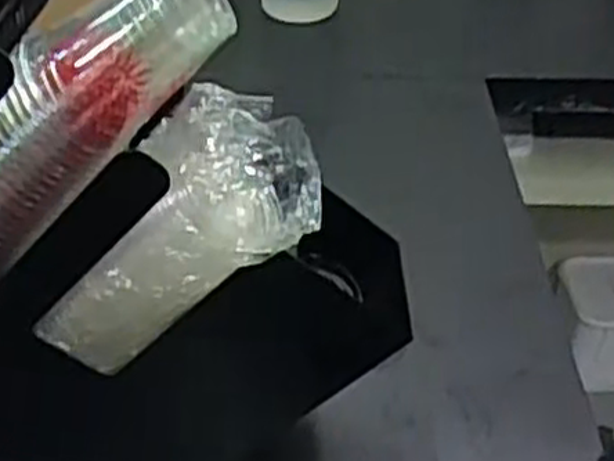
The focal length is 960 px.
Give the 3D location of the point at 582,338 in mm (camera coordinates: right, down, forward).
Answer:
(540, 214, 1971)

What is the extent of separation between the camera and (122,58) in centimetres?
51.8

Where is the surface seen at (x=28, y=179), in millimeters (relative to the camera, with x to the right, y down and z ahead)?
(-167, -31, 562)

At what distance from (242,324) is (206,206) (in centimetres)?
23.5

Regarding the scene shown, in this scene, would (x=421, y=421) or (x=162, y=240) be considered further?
(x=421, y=421)

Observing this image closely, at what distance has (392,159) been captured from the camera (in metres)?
1.58

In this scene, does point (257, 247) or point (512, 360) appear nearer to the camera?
point (257, 247)

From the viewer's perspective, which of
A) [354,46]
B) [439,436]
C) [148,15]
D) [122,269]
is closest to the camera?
[148,15]

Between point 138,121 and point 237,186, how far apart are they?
2.93 inches

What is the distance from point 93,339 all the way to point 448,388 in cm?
31.1

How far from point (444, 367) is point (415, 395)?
0.137 ft

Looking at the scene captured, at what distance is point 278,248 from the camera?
0.56m

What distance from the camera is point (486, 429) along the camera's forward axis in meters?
0.78

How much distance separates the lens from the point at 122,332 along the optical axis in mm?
619

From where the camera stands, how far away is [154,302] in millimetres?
596

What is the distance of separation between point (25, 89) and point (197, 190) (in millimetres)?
114

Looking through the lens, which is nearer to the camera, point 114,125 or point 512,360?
point 114,125

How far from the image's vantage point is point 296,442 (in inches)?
28.54

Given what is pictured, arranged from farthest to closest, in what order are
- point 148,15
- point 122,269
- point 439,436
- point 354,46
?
point 354,46 > point 439,436 > point 122,269 > point 148,15

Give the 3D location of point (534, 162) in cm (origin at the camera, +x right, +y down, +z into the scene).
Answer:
(30.9, -9.2, 137.1)

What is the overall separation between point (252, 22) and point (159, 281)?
723mm

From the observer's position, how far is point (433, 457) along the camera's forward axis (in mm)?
747

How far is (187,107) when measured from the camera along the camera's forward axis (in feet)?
1.93
